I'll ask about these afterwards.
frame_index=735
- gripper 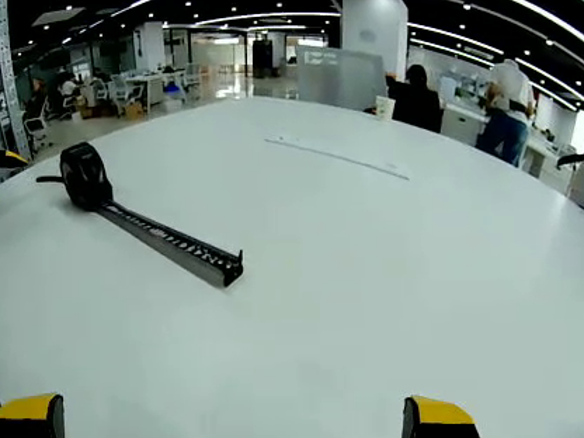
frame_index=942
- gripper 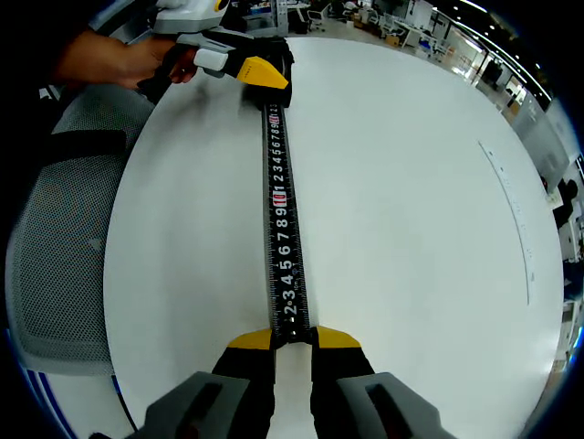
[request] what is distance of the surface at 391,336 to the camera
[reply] The distance from the camera to the surface at 391,336 is 128 mm.
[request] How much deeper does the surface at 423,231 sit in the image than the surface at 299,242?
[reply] The surface at 423,231 is more remote from the camera than the surface at 299,242 by 25 mm.
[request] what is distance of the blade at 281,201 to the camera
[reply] The blade at 281,201 sits 136 mm from the camera.
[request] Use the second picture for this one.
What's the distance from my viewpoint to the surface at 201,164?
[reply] From where the picture was taken, the surface at 201,164 is about 179 mm away.
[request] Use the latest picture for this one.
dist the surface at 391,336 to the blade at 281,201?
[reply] Between the surface at 391,336 and the blade at 281,201, the distance is 139 mm.
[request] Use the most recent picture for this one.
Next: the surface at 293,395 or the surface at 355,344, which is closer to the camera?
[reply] Checking the surface at 293,395 against the surface at 355,344, the one with less depth is the surface at 355,344.
